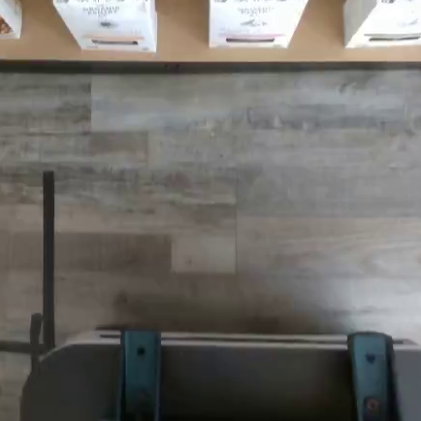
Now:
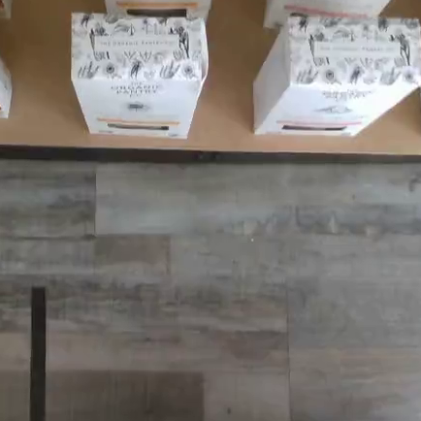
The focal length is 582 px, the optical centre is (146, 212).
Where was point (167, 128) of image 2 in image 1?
[136, 43]
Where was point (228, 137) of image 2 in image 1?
[188, 50]
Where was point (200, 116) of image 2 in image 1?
[167, 34]
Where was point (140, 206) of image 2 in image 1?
[125, 108]
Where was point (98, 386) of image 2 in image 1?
[92, 244]
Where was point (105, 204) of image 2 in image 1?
[98, 107]
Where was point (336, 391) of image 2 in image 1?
[272, 248]
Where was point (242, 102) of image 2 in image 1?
[200, 22]
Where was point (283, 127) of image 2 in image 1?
[226, 40]
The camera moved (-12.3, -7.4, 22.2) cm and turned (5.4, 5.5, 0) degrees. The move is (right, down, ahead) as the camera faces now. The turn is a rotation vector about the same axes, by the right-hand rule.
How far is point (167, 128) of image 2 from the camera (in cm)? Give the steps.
Match in image 1: (136, 43)
Lens distortion: small
With the camera's turn undone = (136, 43) rotated by (-5.4, -5.5, 0) degrees = (81, 100)
Shift in x = 81 − 167 = -86 px
Pixels from centre = 81 − 146 = -65 px
Depth = (focal length × move right − pixels from centre × move ahead) / shift = (582 × (-12.3) − (-65) × 22.2) / (-86) = (-7158.6 − (-1443)) / (-86) = -5715.6 / (-86) = 66.5 cm
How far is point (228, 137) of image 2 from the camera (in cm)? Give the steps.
Match in image 1: (188, 50)
Lens distortion: small
With the camera's turn undone = (188, 50) rotated by (-5.4, -5.5, 0) degrees = (132, 108)
Shift in x = 132 − 228 = -96 px
Pixels from centre = 132 − 146 = -14 px
Depth = (focal length × move right − pixels from centre × move ahead) / shift = (582 × (-12.3) − (-14) × 22.2) / (-96) = (-7158.6 − (-310.8)) / (-96) = -6847.8 / (-96) = 71.3 cm
